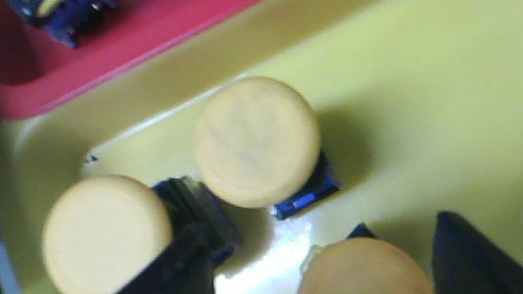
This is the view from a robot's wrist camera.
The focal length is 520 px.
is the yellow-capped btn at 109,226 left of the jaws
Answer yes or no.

Yes

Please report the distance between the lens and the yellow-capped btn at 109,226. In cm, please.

15.3 centimeters

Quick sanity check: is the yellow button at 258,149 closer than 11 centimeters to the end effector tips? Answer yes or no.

Yes

